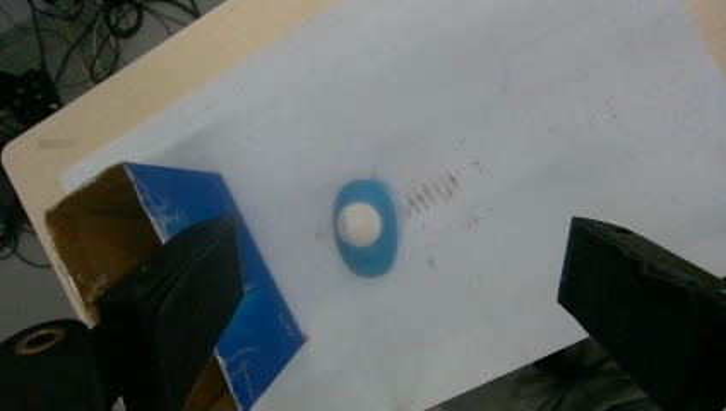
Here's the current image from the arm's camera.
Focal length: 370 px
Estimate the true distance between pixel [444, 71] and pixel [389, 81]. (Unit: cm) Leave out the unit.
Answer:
6.7
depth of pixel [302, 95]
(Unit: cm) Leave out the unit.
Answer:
47.4
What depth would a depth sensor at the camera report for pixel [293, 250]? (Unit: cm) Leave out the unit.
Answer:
47.9
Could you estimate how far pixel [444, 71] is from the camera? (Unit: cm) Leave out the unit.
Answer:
44.9
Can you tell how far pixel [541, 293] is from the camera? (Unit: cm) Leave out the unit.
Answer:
44.3
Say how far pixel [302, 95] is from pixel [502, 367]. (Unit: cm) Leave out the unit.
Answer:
42.0
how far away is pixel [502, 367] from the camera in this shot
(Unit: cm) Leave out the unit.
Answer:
45.1
